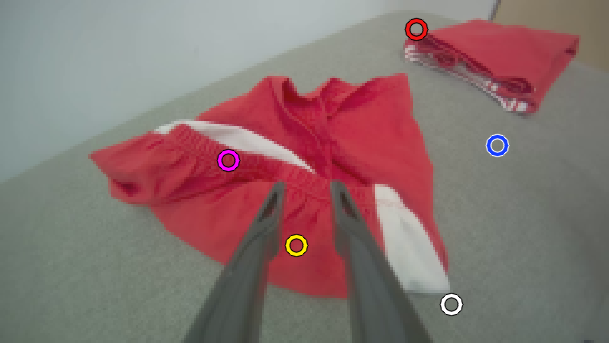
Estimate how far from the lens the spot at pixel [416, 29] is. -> 0.407 m.
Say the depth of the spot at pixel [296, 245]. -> 0.170 m.
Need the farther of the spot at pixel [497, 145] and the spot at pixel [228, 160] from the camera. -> The spot at pixel [497, 145].
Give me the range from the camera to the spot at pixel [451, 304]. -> 0.158 m.
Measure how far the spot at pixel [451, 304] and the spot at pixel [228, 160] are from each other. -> 0.199 m.
